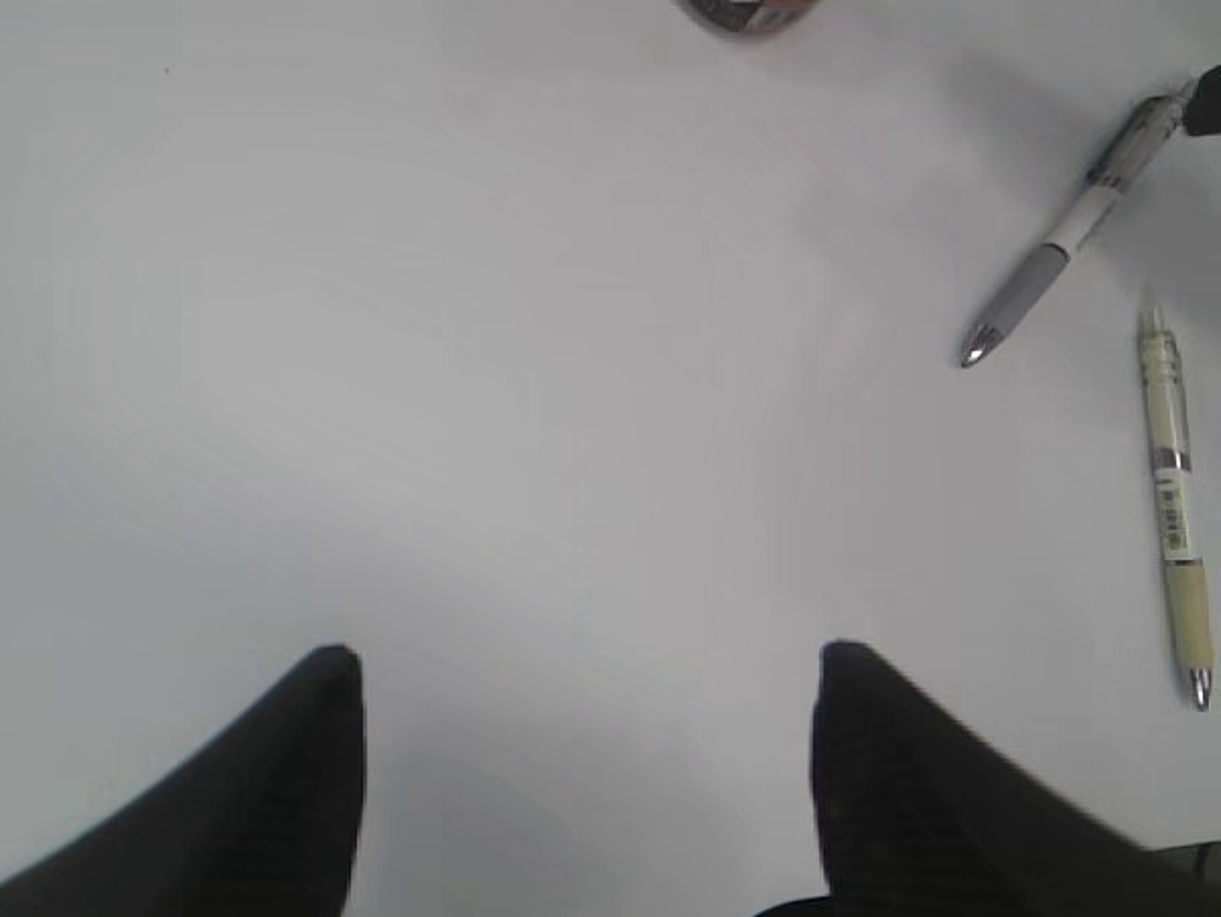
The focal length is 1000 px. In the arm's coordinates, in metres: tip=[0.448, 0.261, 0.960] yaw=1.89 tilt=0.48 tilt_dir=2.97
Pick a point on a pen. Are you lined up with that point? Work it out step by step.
Pen: pixel (1161, 356)
Where the gripper would land: (436, 589)
Error right in the image ≈ 0.252 m
Error up in the image ≈ 0.080 m
Image right, in the arm's axes = (cos(yaw), sin(yaw)) = (cos(1.89), sin(1.89)) = (-0.314, 0.949)
Image up, in the arm's axes = (-sin(yaw), cos(yaw)) = (-0.949, -0.314)
Move = error right × image right + error up × image up = 0.252 × (-0.314, 0.949) + 0.080 × (-0.949, -0.314) = (-0.155, 0.214) m
Target = tip + move = (0.448, 0.261) + (-0.155, 0.214) = (0.293, 0.475) m
Length of the move = √((-0.155)² + 0.214²) = 0.264 m
Lined up (within 0.02 m)? 0.264 ≥ 0.02, so no
